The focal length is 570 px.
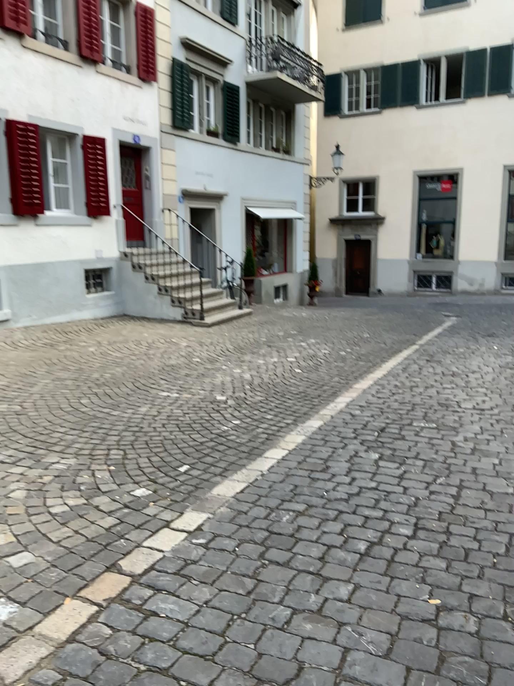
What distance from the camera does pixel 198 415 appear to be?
4.58m

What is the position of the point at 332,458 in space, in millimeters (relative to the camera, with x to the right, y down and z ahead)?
(478, 758, 3688)

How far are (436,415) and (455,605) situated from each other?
2627mm

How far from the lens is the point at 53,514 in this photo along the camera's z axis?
2785 mm

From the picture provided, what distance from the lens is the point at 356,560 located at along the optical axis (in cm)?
242

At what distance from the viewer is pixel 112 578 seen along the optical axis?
229 cm

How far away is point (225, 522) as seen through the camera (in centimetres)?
278

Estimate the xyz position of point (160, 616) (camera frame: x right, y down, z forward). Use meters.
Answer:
(-0.35, 0.99, 2.06)

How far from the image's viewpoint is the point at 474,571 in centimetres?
234

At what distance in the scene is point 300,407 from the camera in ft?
16.1

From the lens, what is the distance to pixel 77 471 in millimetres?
3338

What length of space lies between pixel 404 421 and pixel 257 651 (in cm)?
289

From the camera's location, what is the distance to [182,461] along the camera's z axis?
3.59m

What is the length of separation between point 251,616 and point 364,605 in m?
0.42

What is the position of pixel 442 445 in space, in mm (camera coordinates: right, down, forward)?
(1258, 711, 3906)

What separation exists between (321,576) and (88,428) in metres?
2.39

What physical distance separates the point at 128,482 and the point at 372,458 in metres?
1.53
